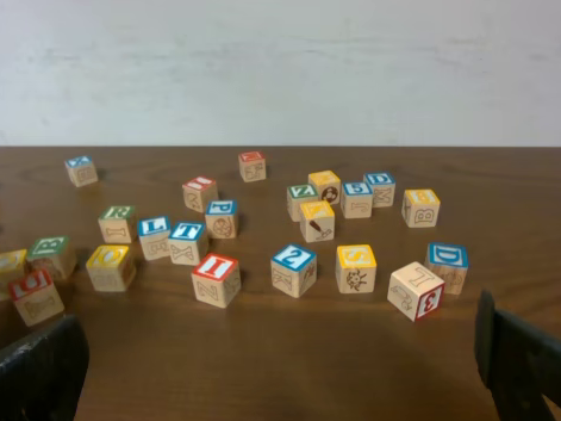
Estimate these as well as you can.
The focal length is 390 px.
deeper object, point (197, 146) vs point (256, 42)	point (197, 146)
Euclidean point (45, 202)–point (256, 42)	35.2 cm
point (315, 279) z distance from camera	34.1 cm
excess range of point (230, 278) relative to point (504, 375)	23.1 cm
point (45, 202) z distance from camera	49.1 cm
camera depth of point (555, 39)	50.9 cm
point-to-point distance point (230, 278)–point (315, 279)	7.5 cm
